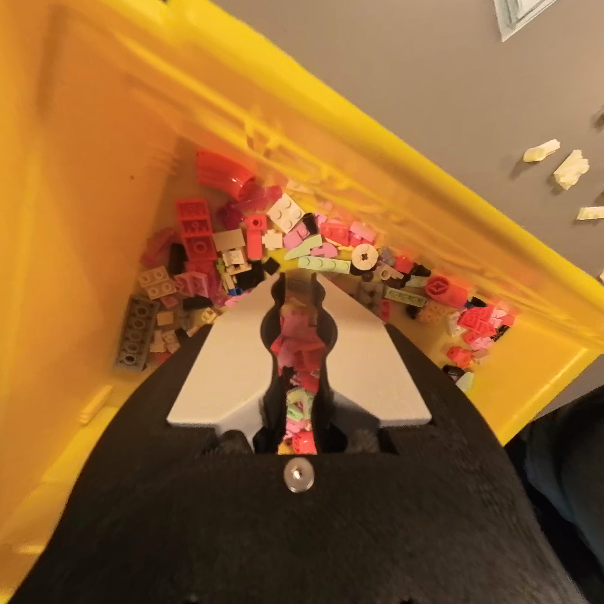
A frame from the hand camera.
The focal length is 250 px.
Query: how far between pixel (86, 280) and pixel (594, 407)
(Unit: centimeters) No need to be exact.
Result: 50
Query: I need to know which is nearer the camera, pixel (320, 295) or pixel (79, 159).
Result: pixel (79, 159)
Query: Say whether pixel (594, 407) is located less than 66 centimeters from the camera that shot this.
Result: yes
